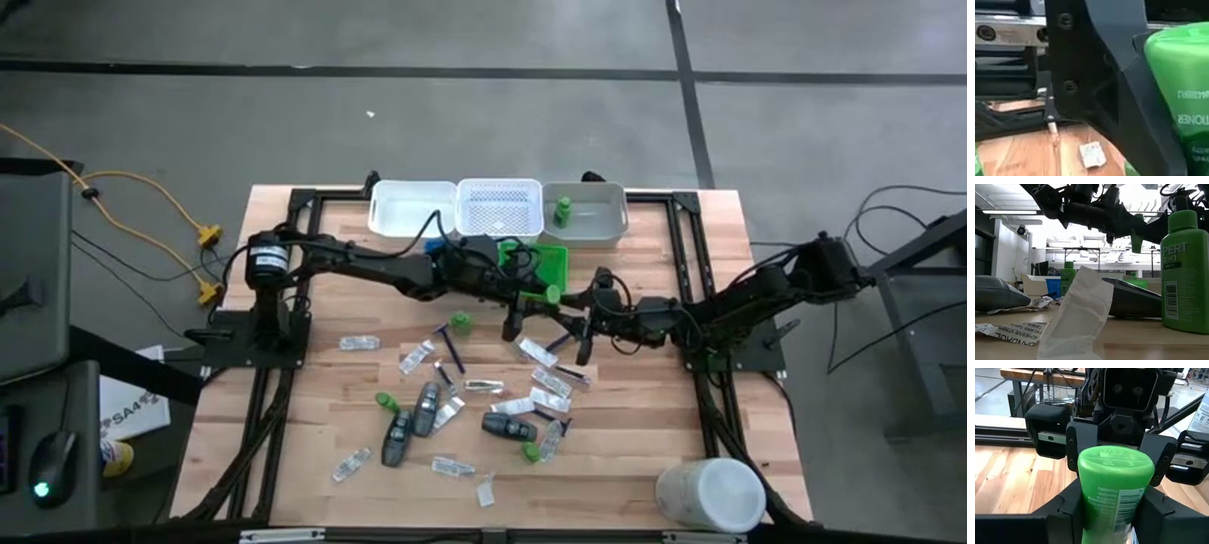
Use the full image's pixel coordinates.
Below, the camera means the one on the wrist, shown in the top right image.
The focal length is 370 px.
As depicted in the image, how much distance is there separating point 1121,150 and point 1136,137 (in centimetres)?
1.4

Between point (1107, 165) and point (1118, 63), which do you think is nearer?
point (1118, 63)

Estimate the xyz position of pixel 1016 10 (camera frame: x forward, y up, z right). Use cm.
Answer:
(14.8, 2.7, -2.6)

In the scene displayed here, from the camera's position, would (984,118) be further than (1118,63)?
Yes

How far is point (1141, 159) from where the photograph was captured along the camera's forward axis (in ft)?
0.311

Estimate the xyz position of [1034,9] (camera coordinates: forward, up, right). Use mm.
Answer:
(148, 28, -19)

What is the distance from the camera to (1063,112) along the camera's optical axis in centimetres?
14.5

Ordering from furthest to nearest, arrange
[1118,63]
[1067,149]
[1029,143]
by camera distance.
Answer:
[1029,143] → [1067,149] → [1118,63]

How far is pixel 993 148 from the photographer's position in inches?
23.58

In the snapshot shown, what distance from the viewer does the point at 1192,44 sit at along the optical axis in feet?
0.258

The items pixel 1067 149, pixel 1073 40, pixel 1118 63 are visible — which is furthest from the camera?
pixel 1067 149

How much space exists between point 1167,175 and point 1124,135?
0.087 feet

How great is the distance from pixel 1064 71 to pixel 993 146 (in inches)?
19.54

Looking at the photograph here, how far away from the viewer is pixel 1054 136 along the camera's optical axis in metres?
0.604

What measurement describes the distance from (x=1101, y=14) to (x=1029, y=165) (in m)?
0.433

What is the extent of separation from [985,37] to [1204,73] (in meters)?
0.094

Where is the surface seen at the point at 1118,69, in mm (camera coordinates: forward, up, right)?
(107, 5, 8)

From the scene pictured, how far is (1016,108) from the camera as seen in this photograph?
717 millimetres

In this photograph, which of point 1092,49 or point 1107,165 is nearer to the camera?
point 1092,49

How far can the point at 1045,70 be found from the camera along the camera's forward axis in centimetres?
15.7

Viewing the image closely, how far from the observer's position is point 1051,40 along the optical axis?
0.429ft

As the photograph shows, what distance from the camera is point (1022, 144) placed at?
0.596 meters

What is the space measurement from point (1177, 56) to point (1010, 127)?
1.892 feet
